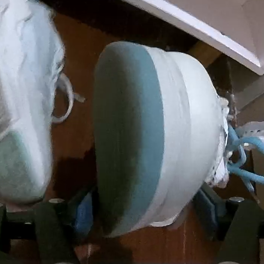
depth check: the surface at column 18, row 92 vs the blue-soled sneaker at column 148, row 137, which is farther The surface at column 18, row 92 is further.
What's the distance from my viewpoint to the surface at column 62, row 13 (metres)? Close to 0.387 metres.
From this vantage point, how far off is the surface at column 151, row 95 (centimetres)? Estimated at 9.5 centimetres.
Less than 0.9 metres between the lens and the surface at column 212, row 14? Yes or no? Yes
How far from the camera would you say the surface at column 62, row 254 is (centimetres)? Its depth is about 6.7 centimetres.
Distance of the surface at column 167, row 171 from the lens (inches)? 3.8 inches or so.
